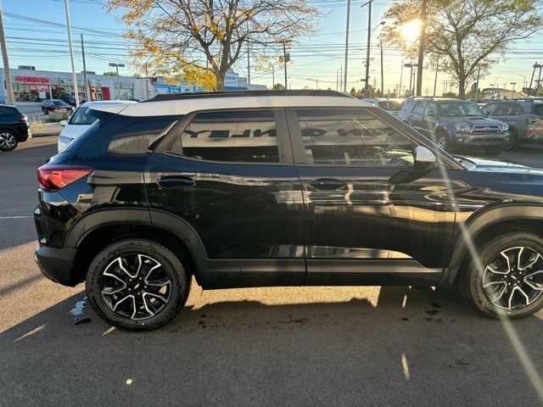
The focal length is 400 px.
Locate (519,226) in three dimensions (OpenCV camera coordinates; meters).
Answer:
(2.01, 0.19, 3.22)

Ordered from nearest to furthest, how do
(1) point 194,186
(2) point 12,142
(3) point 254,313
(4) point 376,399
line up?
(4) point 376,399 < (1) point 194,186 < (3) point 254,313 < (2) point 12,142

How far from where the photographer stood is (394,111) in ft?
67.1

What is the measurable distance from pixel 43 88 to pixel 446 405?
72777mm

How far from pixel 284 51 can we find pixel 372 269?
16002 mm

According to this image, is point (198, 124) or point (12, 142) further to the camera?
point (12, 142)

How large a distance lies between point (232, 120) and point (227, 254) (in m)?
1.04

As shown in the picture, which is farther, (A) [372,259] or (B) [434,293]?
(B) [434,293]

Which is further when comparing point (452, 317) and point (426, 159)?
point (452, 317)

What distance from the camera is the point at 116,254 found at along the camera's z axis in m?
3.01

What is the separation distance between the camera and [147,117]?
3033mm

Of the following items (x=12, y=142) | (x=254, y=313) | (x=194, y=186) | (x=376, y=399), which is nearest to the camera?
(x=376, y=399)

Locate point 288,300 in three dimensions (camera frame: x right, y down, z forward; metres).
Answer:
(0.16, 0.90, 3.68)

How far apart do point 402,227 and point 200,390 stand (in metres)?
1.82

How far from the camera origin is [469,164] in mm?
3428

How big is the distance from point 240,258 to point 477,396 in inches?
70.6

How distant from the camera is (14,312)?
3445 mm

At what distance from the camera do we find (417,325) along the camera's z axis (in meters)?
3.25

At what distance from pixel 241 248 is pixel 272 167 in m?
0.66

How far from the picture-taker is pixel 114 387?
254 centimetres

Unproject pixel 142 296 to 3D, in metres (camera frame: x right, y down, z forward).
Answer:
(-1.01, 0.73, 3.12)

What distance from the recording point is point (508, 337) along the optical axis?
121 inches

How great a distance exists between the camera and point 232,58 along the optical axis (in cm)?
1672
